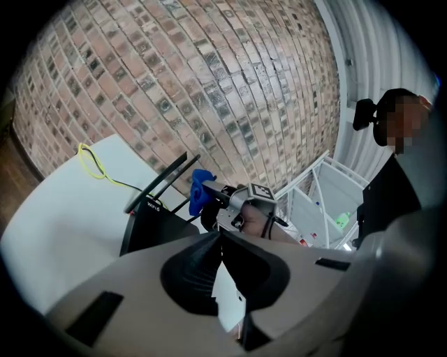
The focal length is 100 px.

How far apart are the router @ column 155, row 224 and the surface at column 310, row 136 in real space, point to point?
43.3 inches
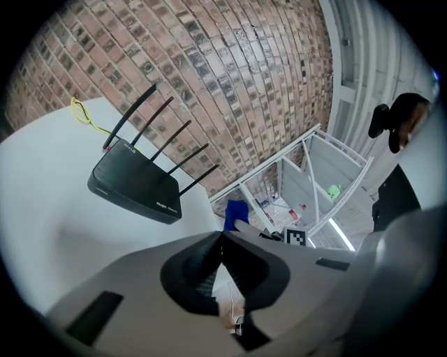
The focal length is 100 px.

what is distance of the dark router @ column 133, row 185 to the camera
8.1 inches
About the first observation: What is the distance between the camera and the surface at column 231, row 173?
24.2 inches
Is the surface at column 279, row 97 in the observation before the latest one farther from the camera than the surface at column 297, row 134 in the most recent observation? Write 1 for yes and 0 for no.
0
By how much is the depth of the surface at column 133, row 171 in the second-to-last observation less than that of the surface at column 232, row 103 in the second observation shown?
7.2 inches
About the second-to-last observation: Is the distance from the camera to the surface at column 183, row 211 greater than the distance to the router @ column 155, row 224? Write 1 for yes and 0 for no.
1
